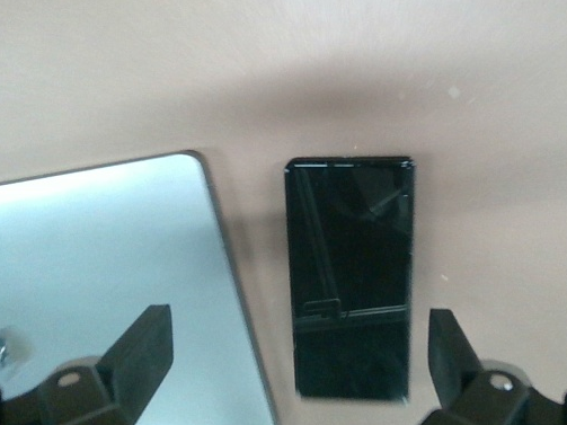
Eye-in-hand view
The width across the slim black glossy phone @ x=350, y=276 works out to 6.9 centimeters.
